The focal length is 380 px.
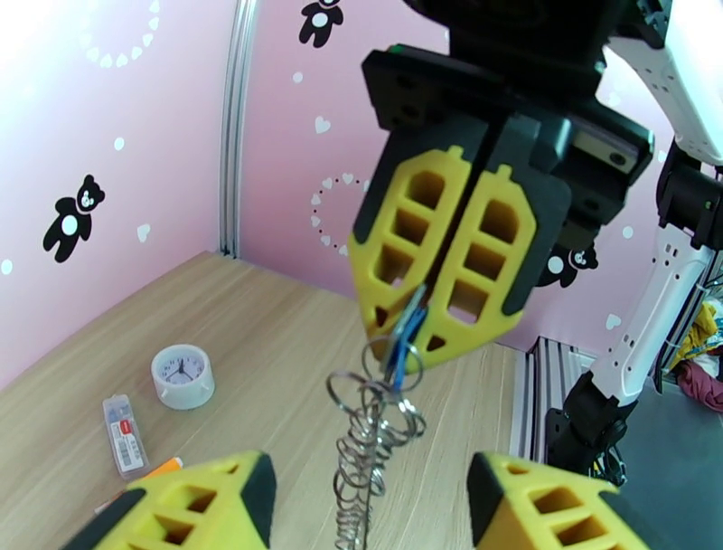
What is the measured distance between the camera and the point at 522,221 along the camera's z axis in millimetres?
93

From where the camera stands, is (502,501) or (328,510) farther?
(328,510)

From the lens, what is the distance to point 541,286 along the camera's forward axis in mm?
662

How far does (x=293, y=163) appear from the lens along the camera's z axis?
75.4cm

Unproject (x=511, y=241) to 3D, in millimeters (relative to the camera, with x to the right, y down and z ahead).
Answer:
(38, -11, 98)

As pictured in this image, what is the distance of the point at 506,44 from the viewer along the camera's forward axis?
6.0 cm

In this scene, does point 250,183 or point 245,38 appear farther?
point 250,183

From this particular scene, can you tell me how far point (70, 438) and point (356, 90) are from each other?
73.9 centimetres

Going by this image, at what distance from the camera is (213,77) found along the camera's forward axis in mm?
655

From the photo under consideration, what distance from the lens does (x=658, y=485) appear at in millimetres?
369

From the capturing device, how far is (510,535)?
6.1 centimetres

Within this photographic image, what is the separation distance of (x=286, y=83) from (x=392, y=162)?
0.715 meters

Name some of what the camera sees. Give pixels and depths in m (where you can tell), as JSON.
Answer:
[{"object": "keyring", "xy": [370, 435]}, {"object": "blue key", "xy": [400, 348], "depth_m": 0.101}]

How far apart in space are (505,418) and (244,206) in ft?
2.306

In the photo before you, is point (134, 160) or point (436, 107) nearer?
point (436, 107)

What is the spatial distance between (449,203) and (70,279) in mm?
646

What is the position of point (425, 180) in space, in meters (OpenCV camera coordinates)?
(0.015, -0.029, 0.103)

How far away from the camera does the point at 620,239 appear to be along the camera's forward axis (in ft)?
1.878
